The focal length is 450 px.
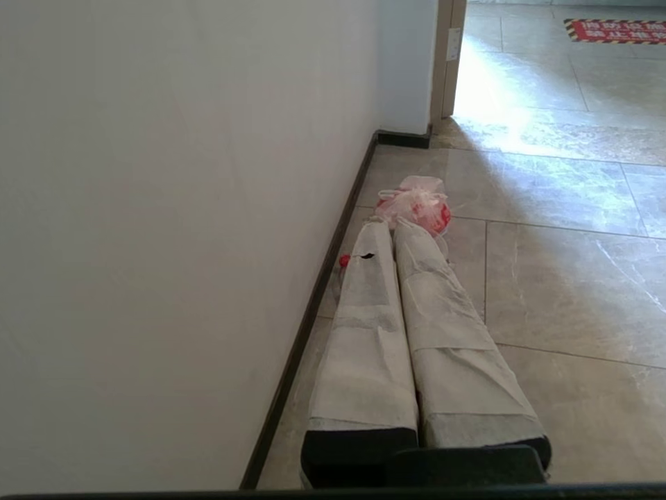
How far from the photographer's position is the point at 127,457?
0.42m

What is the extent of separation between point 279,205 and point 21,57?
46.2 centimetres

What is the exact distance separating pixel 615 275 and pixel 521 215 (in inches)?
11.06

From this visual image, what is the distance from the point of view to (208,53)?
1.523 feet

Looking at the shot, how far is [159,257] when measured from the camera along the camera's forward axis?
0.43 m

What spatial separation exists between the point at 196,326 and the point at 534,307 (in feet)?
2.44

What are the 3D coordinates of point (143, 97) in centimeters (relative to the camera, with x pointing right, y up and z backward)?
(-15.5, 12.5, -37.9)

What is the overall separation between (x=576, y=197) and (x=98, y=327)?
4.144ft

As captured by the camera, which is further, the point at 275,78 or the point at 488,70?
the point at 488,70

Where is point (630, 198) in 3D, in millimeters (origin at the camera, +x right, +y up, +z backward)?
(836, 143, -1229)

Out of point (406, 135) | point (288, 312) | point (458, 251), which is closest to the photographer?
point (288, 312)

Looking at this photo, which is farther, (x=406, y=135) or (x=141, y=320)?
(x=406, y=135)

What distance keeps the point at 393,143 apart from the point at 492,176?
1.155 ft

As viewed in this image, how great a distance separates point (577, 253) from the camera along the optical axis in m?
1.08

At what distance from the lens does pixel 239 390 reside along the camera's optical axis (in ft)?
2.14

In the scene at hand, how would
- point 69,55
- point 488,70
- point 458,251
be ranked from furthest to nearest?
1. point 488,70
2. point 458,251
3. point 69,55

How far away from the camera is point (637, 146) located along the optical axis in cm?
143.7

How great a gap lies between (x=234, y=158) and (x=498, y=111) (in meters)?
1.41

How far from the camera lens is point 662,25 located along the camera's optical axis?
2.35 meters

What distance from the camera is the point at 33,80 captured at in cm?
28.1

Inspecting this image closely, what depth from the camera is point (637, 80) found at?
183.1cm

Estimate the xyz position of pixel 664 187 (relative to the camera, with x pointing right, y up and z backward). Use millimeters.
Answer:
(958, 179, -1260)

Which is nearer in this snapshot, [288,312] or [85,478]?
[85,478]
